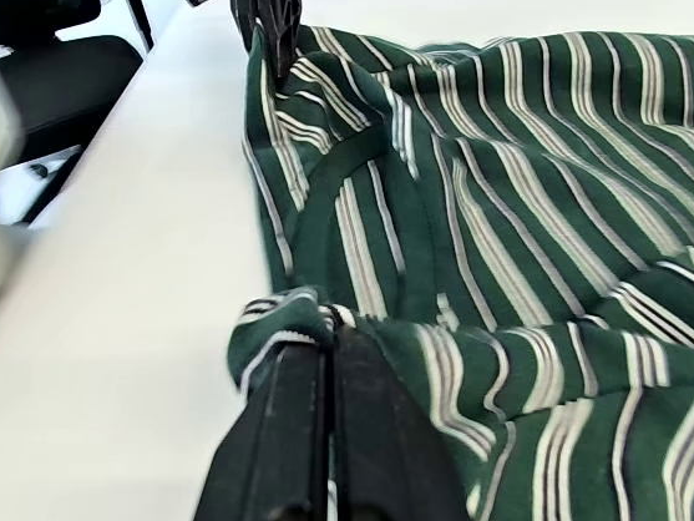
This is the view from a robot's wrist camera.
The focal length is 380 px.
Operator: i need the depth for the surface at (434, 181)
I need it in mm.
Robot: 191 mm
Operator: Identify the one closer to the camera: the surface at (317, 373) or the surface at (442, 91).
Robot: the surface at (317, 373)
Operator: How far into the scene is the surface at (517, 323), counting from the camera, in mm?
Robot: 149 mm
